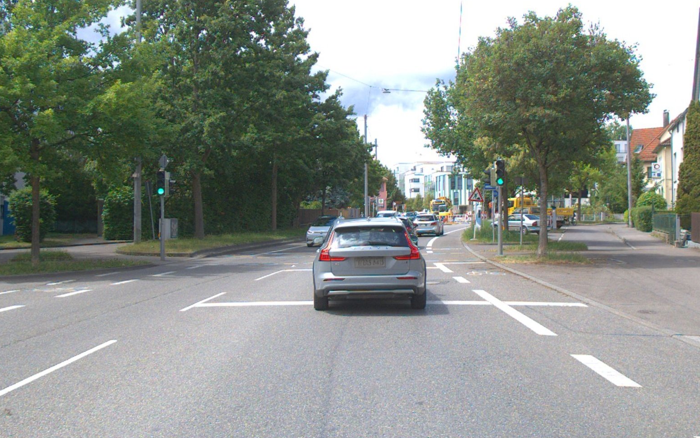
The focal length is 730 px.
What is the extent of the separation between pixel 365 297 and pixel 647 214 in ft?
160

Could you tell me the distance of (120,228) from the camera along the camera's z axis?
40839mm

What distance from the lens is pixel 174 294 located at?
15.3 metres

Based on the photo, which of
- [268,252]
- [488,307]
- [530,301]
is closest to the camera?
[488,307]

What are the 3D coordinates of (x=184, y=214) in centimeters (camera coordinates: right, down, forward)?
(-1006, -28, 4429)

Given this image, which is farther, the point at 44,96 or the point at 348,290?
the point at 44,96

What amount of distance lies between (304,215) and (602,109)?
44745 mm

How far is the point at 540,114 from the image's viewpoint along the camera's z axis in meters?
20.3

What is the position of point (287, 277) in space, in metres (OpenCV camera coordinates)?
(-1.63, 1.45, 19.16)

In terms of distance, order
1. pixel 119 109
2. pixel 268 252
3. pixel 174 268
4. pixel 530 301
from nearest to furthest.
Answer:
pixel 530 301 → pixel 119 109 → pixel 174 268 → pixel 268 252

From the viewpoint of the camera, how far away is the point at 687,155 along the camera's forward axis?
38251 mm

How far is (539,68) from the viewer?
20.3 meters

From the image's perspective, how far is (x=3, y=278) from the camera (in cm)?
1992

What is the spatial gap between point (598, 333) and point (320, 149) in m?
38.6

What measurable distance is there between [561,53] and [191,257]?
54.1ft

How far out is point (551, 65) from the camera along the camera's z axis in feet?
66.3

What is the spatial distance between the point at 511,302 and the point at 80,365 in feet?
25.2

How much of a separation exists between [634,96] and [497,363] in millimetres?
15126

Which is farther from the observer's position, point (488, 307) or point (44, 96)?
point (44, 96)

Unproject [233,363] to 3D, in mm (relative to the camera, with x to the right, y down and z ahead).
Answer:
(-1236, 1457, 7778)

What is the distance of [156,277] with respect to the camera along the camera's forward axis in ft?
66.8

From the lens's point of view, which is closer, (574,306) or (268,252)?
(574,306)

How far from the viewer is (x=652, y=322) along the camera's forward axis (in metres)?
10.6
